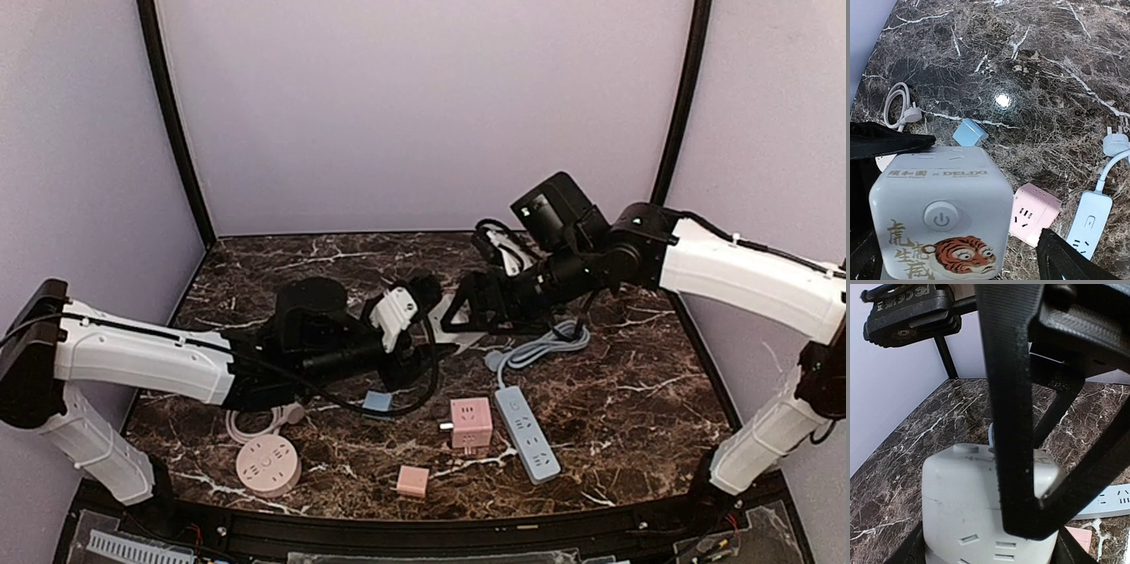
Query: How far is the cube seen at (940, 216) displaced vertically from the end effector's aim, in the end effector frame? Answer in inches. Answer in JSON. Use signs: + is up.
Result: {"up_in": 1.3}
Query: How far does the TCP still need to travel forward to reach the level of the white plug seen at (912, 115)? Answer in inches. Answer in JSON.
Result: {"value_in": 12.2}
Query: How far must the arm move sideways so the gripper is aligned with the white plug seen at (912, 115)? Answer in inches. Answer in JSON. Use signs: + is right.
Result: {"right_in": -3.8}
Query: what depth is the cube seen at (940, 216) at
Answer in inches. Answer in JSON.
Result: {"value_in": 2.7}
